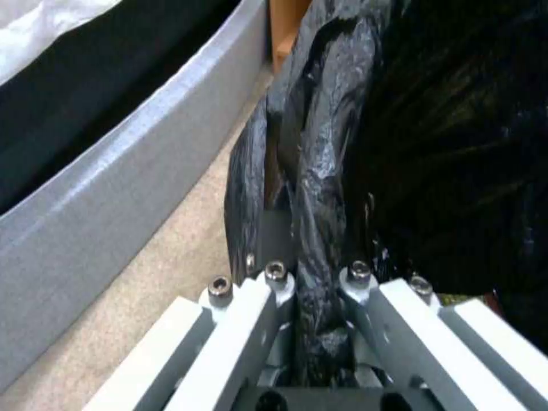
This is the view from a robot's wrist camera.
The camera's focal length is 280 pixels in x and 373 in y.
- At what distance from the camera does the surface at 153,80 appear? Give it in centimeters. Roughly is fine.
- roughly 51 centimeters
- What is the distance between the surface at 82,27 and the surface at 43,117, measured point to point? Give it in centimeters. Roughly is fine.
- roughly 11 centimeters
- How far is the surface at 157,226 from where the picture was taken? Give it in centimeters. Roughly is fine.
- roughly 57 centimeters
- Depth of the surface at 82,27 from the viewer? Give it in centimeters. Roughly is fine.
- roughly 39 centimeters
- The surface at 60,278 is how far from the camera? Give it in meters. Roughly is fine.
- roughly 0.44 meters
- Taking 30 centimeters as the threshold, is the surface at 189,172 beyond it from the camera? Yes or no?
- yes
